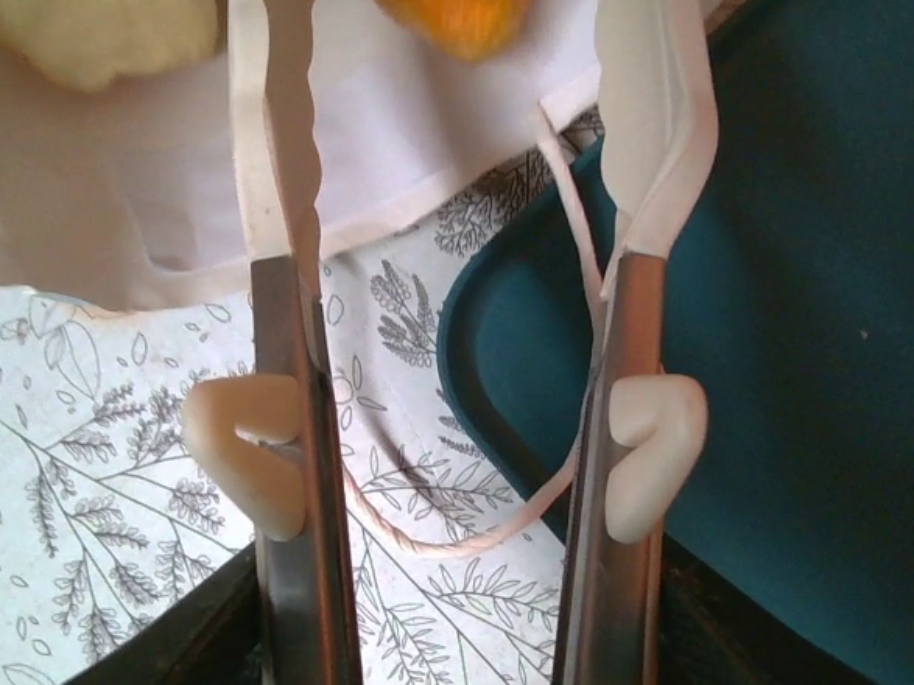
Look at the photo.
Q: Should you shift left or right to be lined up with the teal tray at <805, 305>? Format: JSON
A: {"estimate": "right"}
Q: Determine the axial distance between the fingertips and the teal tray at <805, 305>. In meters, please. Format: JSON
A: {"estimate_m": 0.082}
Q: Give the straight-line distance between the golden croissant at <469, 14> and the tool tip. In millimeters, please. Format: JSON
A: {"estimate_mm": 123}
